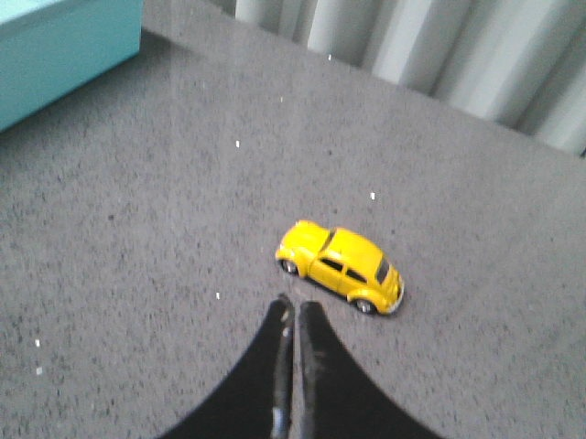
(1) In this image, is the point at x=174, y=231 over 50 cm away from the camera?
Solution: Nope.
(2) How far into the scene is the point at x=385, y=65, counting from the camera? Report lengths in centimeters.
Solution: I'd say 66.1 cm.
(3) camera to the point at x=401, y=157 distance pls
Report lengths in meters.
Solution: Roughly 0.528 m from the viewpoint.
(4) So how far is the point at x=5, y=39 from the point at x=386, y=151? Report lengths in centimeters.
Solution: roughly 39.0 cm
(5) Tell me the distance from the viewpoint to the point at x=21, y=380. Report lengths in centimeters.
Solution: The camera is 27.8 cm from the point at x=21, y=380.
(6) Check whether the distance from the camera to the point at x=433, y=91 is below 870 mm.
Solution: Yep.
